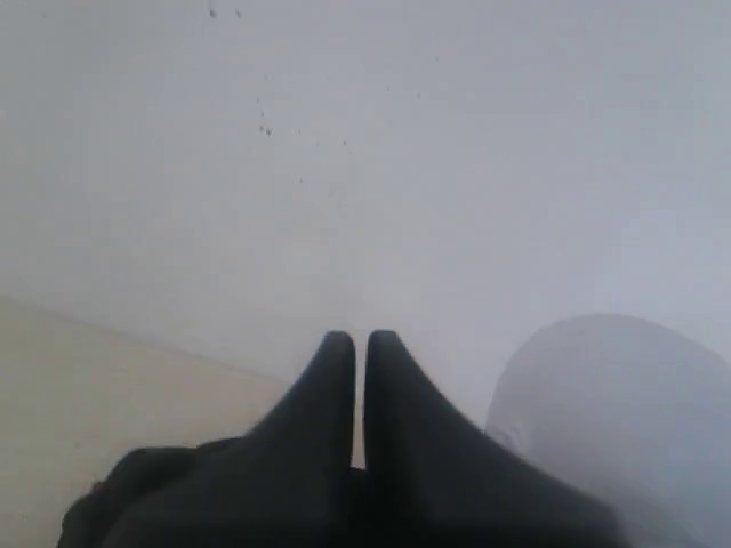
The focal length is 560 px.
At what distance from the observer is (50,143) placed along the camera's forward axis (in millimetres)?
634

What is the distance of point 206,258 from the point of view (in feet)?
2.353

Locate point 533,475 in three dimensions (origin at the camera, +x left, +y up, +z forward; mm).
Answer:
(-20, -27, 66)

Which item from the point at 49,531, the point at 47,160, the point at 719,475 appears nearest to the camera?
the point at 719,475

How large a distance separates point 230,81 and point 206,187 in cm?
13.0

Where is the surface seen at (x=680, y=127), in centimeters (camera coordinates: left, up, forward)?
(-39.5, 15.1, 70.9)

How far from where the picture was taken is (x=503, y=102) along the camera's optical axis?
2.207 feet

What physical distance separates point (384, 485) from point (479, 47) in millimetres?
629

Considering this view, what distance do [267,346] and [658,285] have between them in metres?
0.571

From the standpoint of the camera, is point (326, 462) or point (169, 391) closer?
point (326, 462)

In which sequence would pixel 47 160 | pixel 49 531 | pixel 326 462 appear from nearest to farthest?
pixel 326 462 < pixel 49 531 < pixel 47 160

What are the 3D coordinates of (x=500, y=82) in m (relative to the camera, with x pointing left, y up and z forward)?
(-0.161, 0.194, 0.661)

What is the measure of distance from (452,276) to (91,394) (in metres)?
0.469

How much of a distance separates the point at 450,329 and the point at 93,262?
491 millimetres

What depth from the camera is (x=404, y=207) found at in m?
0.727

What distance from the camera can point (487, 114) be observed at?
0.679 meters

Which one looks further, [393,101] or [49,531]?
[393,101]

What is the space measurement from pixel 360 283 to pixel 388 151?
0.193m

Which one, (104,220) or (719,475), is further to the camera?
(104,220)

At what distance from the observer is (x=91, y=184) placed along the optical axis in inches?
25.89

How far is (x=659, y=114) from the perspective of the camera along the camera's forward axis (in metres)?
0.698

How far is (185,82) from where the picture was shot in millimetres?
625

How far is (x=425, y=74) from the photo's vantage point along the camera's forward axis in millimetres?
649
